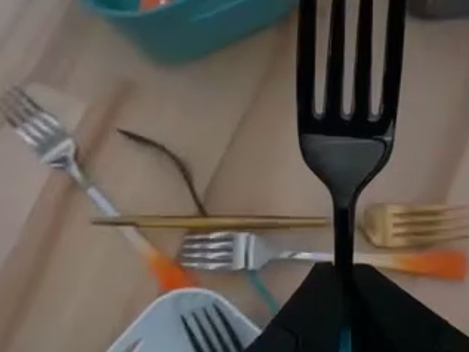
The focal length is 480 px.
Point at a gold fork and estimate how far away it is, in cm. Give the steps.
Pixel: (398, 225)
Endpoints: (415, 204), (415, 247)
Apparent size = 247 - 204 = 43 px
Real size: about 2.6 cm
Distance from the camera = focal length * real size / apparent size = 480 * 2.6 / 43 = 29.0 cm
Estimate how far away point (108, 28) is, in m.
0.313
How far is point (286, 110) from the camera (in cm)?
30.8
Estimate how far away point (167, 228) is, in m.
0.291
